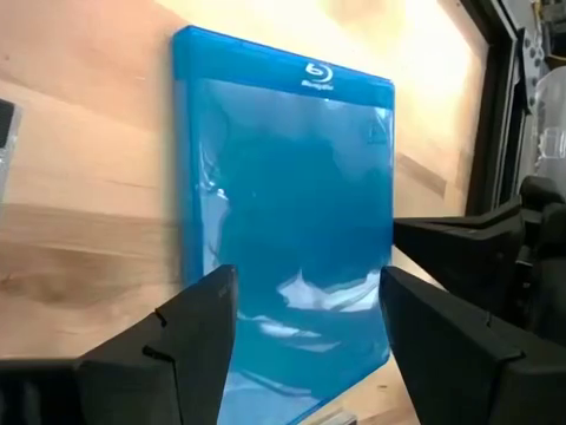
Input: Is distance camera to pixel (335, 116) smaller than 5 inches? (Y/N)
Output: N
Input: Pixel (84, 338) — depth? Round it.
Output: about 5 inches
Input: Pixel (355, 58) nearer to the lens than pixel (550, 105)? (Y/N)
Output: Y
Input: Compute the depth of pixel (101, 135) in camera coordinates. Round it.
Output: about 5 inches
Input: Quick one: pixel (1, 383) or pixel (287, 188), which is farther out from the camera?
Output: pixel (287, 188)
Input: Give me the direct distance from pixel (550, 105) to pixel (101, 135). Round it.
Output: about 16 inches
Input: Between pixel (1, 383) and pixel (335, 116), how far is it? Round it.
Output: about 7 inches
